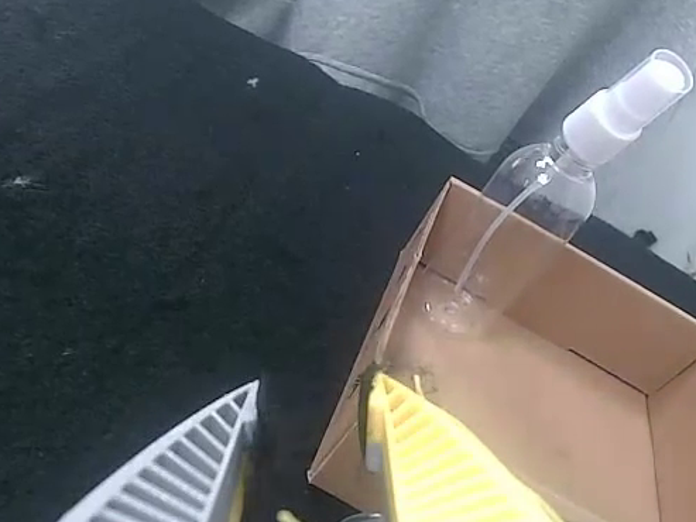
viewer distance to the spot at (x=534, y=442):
0.28 m.
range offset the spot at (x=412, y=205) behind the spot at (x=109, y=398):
0.16 m.
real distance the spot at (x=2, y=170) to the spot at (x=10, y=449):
0.13 m.
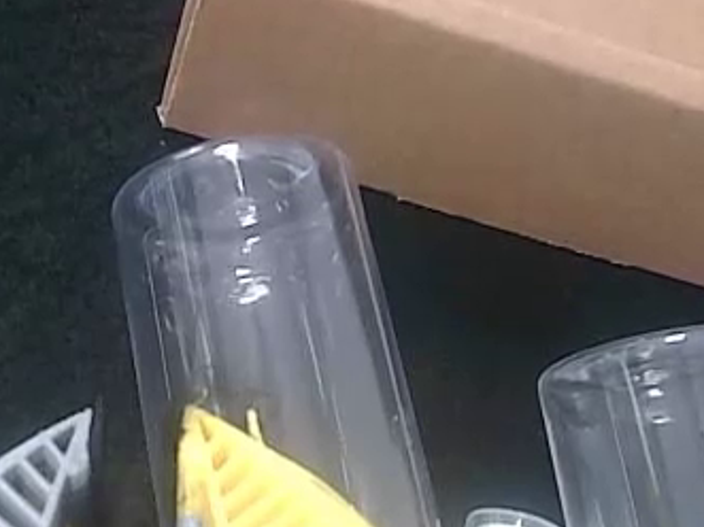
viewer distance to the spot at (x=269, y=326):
0.14 m.
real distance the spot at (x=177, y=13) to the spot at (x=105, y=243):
0.06 m.
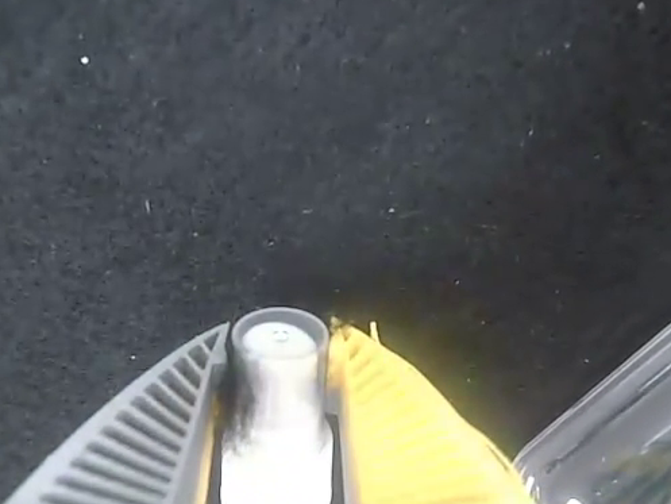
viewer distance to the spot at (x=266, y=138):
0.12 m.
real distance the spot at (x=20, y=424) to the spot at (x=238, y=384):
0.07 m.
